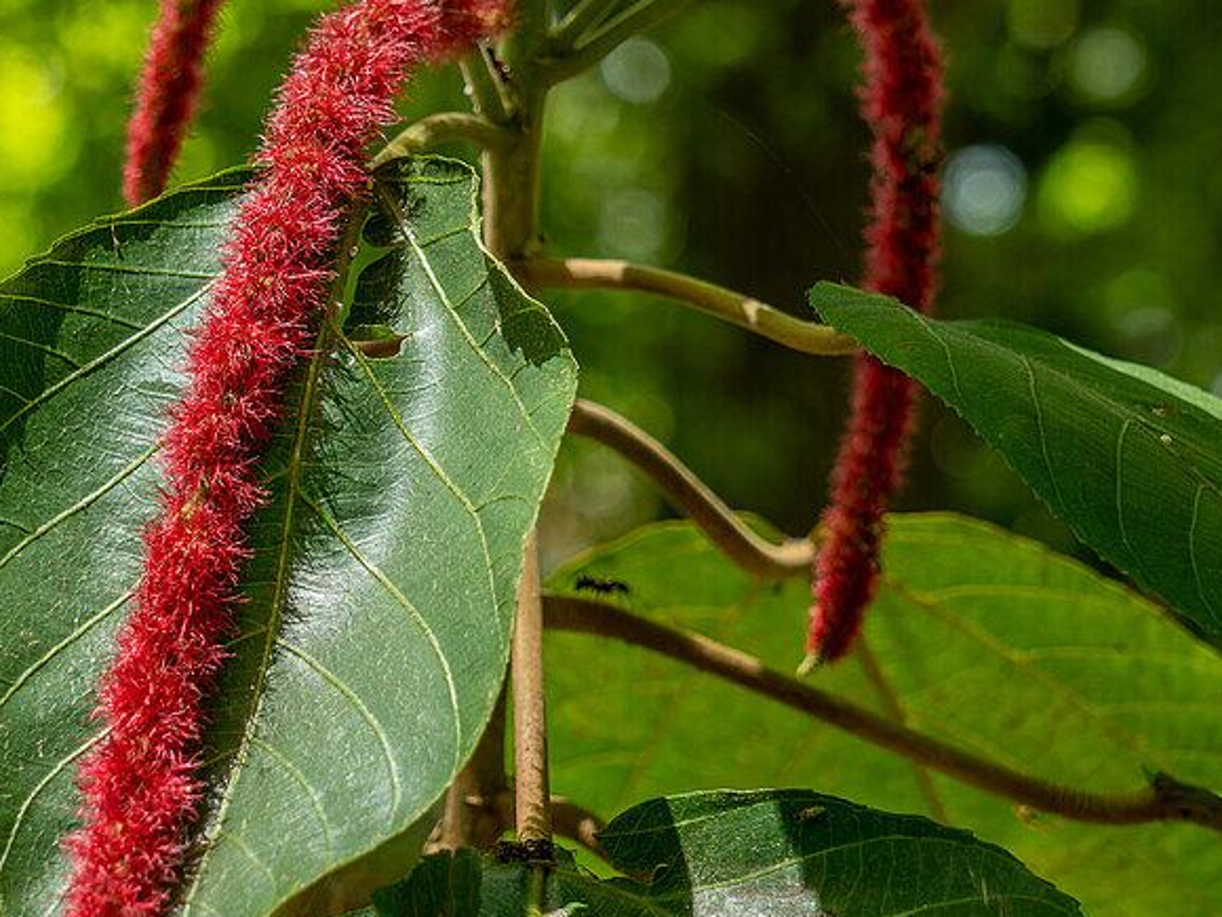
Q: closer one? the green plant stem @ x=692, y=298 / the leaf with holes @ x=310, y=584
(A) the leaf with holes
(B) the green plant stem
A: A
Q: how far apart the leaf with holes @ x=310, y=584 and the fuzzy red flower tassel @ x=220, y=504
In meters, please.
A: 0.022 metres
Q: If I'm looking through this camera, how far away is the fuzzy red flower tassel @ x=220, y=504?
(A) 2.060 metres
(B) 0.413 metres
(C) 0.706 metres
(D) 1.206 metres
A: B
